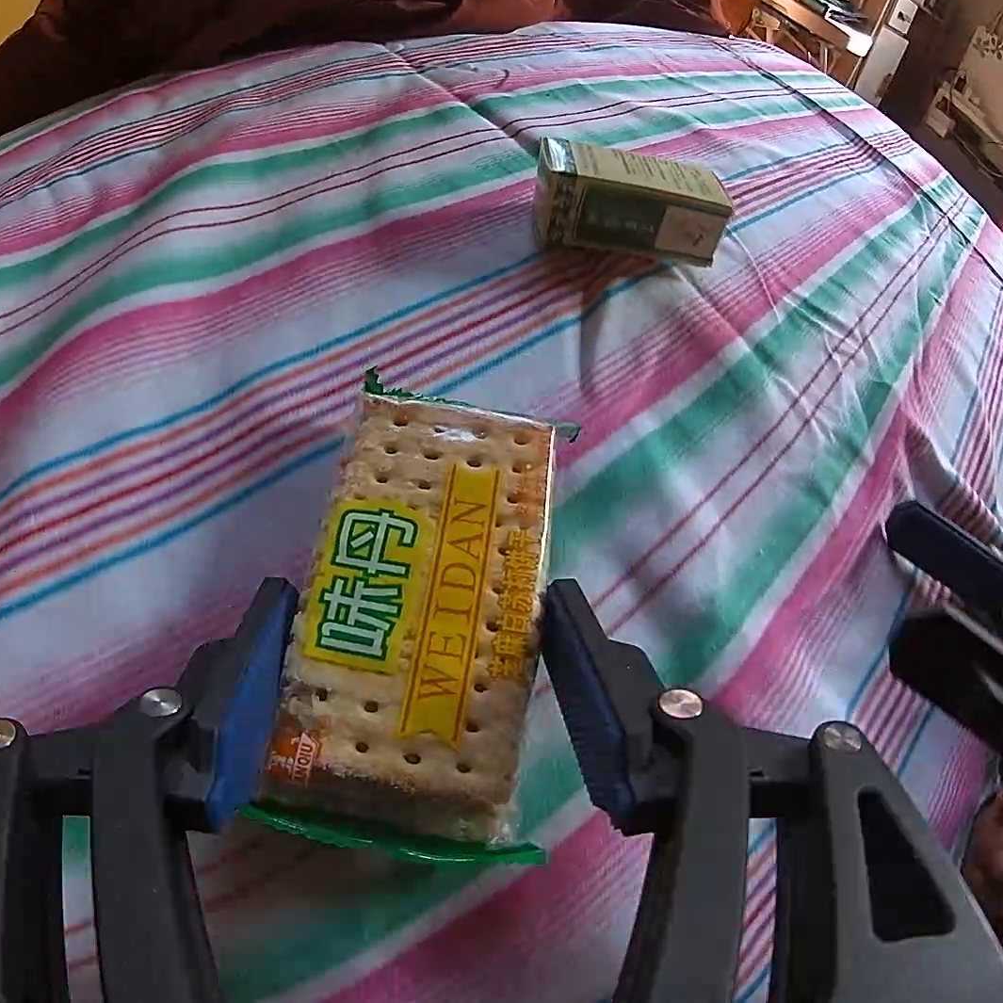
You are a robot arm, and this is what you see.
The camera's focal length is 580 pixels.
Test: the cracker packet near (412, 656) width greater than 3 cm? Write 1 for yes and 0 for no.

1

